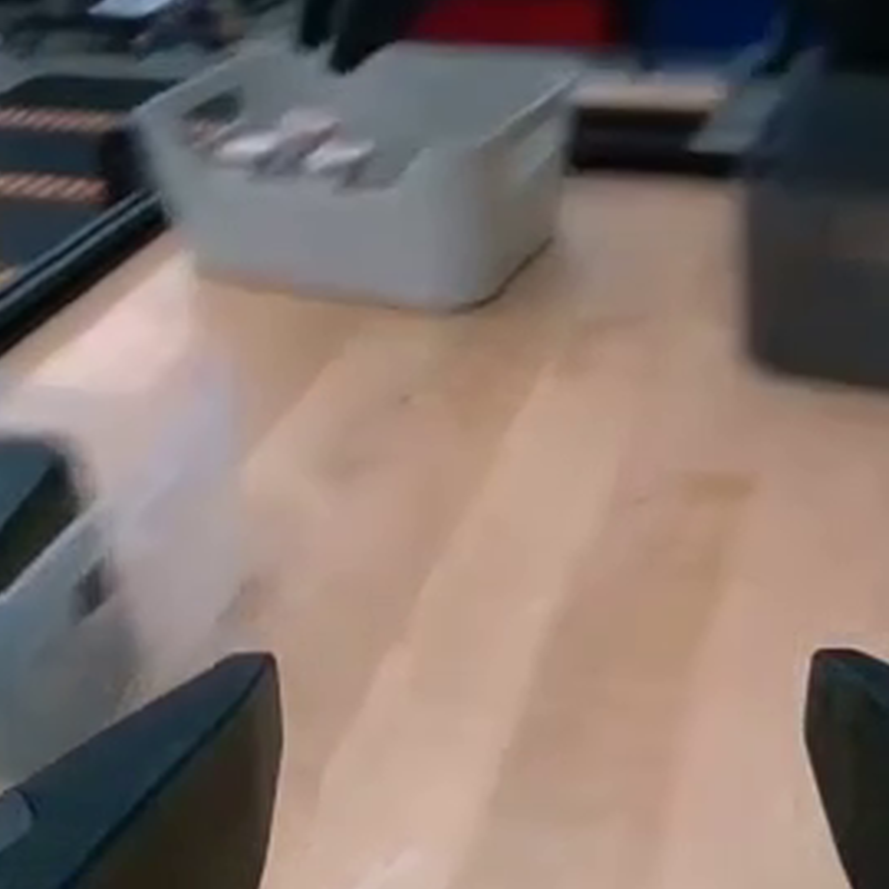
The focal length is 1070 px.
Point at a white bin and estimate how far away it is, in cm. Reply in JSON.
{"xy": [419, 238], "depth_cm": 47.4}
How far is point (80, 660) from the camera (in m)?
0.285
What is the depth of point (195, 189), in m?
0.521
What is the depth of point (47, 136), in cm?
340.9
